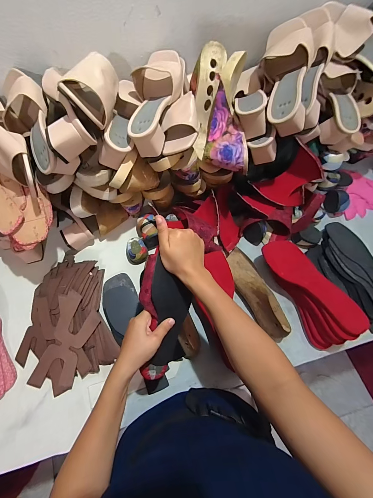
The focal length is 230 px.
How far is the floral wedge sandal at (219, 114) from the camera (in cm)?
50.1
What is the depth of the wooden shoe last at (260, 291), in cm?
53.4
